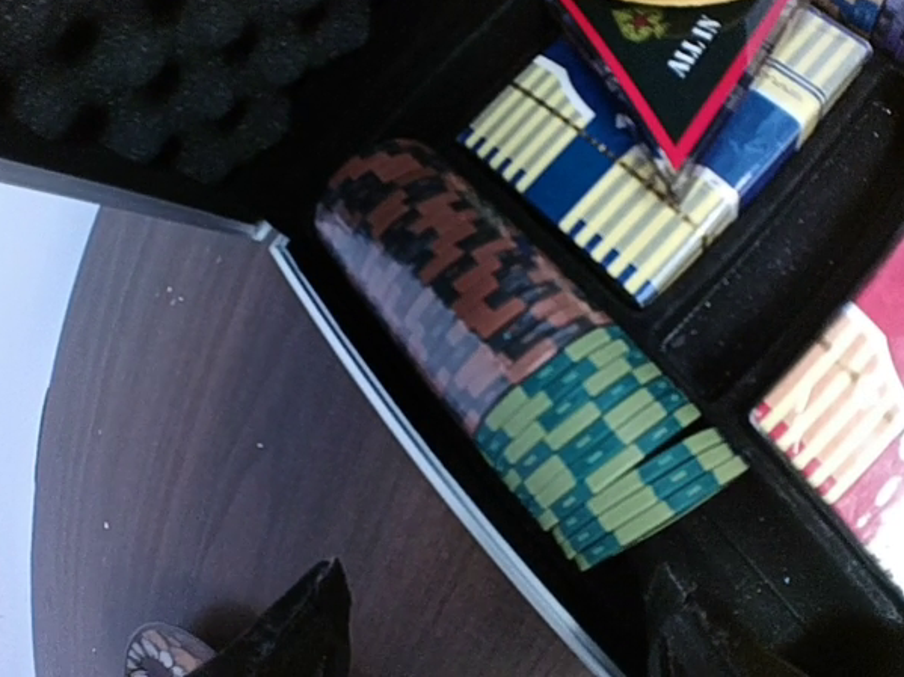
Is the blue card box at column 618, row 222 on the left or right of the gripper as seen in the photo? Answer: right
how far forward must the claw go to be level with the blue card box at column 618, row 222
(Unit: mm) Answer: 43
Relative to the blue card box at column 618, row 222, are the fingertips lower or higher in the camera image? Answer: lower
